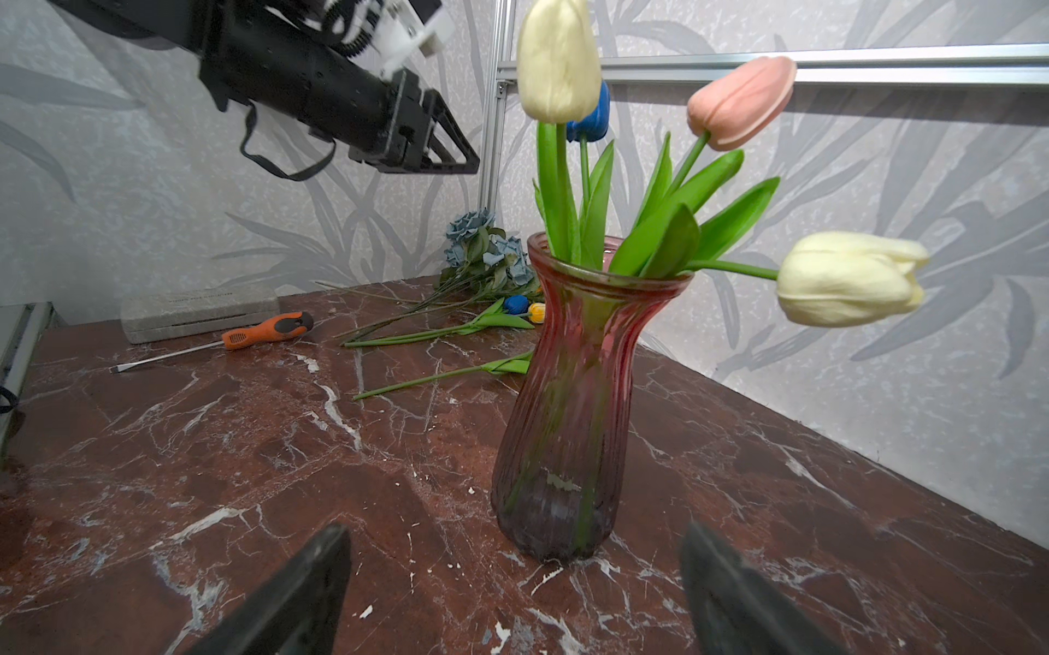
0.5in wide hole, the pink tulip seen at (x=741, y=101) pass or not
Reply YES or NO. NO.
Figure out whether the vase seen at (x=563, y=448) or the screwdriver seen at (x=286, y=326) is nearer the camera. The vase.
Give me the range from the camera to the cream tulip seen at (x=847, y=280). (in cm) 13.6cm.
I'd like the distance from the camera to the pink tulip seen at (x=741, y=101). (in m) 0.175m.
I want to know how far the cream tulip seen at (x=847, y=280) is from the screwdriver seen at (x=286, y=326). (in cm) 55.1cm.
